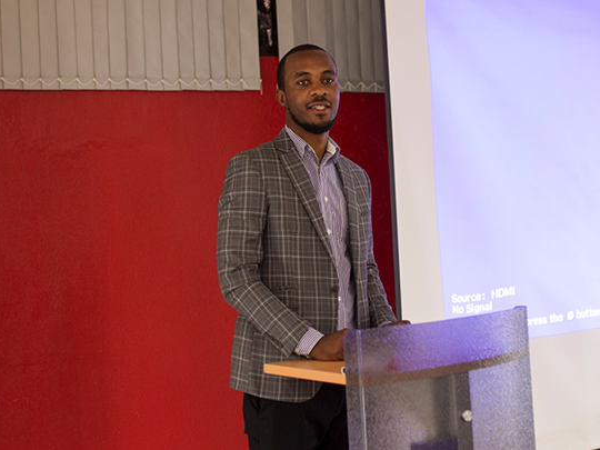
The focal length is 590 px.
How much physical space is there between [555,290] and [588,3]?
4.48 feet

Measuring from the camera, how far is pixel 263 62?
2823mm

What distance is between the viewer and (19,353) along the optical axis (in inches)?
97.0

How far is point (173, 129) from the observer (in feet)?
8.84

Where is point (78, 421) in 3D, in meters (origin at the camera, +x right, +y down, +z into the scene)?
(-0.94, 0.83, 2.50)

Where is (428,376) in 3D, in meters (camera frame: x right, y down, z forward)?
(0.21, 0.25, 0.97)

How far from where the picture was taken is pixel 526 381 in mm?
1105

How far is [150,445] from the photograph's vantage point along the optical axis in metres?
2.59

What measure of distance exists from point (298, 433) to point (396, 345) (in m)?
0.56

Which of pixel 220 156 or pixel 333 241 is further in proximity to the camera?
pixel 220 156

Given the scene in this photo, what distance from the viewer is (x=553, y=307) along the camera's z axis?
2.61m

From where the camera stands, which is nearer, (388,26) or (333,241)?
(333,241)

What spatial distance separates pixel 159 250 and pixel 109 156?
0.47 m

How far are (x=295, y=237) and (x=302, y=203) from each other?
0.28 feet

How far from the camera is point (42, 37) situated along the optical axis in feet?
8.31

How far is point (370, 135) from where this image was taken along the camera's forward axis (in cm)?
297

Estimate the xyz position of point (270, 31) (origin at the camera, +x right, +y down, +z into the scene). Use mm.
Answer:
(-141, -928, 2838)

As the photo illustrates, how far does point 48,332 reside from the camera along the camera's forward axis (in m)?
2.50

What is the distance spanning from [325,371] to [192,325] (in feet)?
5.69

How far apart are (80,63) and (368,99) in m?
1.36
